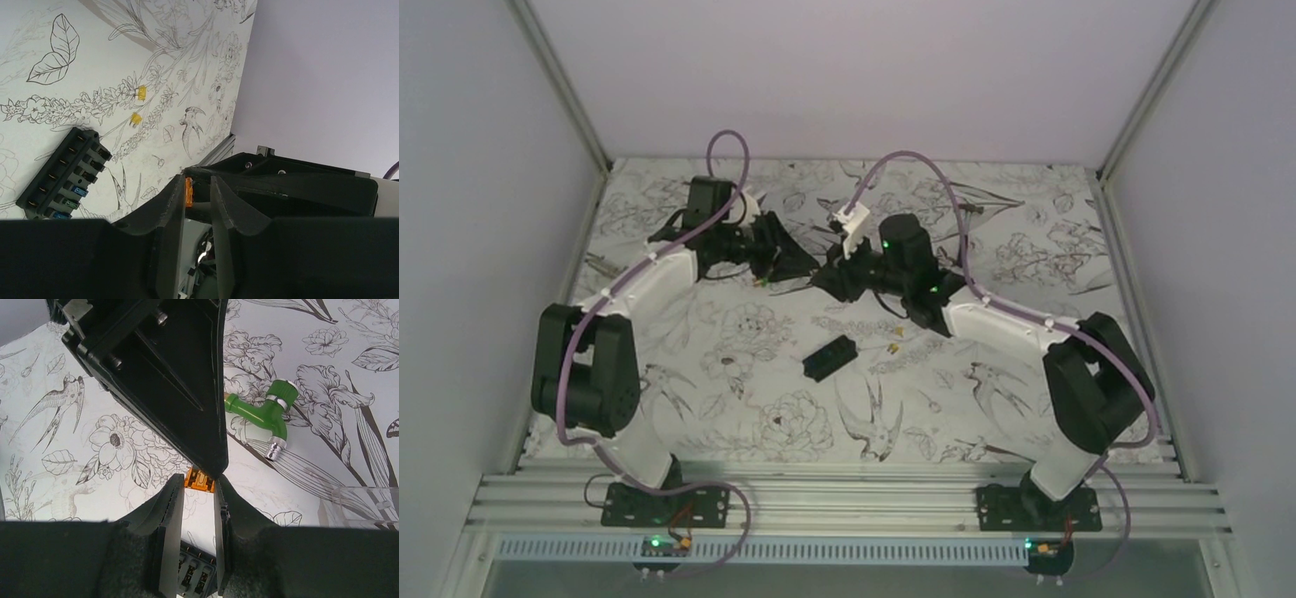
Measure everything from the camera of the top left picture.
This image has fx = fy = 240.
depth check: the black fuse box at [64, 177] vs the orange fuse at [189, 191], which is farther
black fuse box
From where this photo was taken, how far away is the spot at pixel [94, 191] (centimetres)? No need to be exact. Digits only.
33
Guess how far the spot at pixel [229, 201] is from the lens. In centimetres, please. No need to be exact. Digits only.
10
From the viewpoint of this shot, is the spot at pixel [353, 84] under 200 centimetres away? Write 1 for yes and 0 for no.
1
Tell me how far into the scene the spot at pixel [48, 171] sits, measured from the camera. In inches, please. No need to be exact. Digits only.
10
